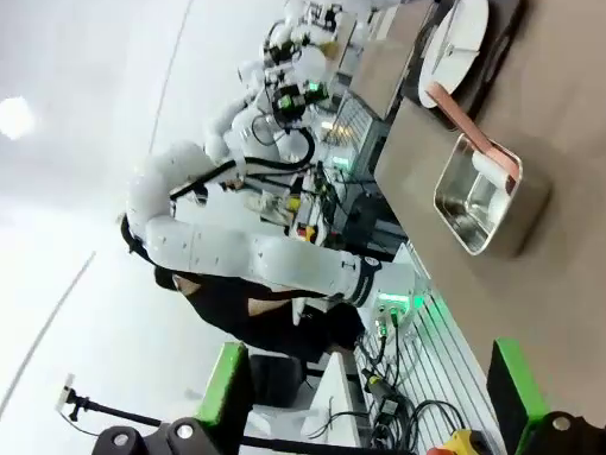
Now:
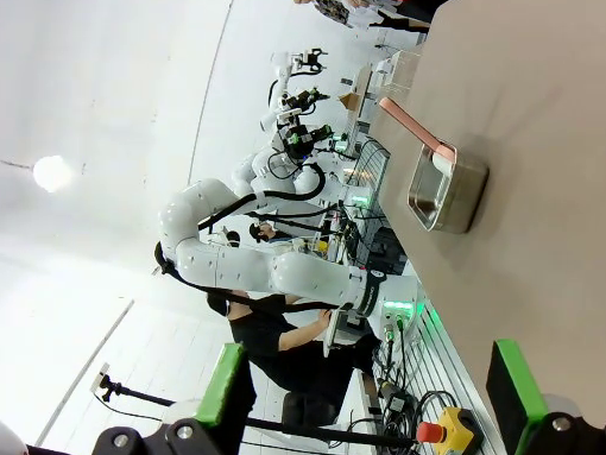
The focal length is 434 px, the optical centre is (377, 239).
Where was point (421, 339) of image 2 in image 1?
[417, 336]
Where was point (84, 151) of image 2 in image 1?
[49, 95]
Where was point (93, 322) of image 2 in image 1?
[53, 277]
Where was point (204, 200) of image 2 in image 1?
[178, 167]
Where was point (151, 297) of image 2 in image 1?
[112, 249]
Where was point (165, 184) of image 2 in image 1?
[131, 130]
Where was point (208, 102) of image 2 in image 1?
[180, 46]
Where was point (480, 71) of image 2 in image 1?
[533, 57]
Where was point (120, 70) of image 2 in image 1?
[91, 10]
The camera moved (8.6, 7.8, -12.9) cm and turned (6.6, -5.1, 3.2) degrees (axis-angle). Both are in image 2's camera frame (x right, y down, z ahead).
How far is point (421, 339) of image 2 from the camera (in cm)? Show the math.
In image 1: (417, 336)
Lens distortion: small
Without the rotation = (417, 336) rotated by (-6.6, 5.1, -3.2) degrees = (465, 388)
Disparity in y = 388 - 339 = 49 px
Pixels from centre = 388 - 239 = 149 px
Depth = (focal length * move down - pixels from centre * move ahead) / disparity = (434 * 7.8 - 149 * (-12.9)) / 49 = (3385.2 - (-1922.1)) / 49 = 5307.3 / 49 = 108.3 cm
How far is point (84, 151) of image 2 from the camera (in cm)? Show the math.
In image 1: (49, 95)
Lens distortion: too large to triangulate
Depth: about 389.6 cm
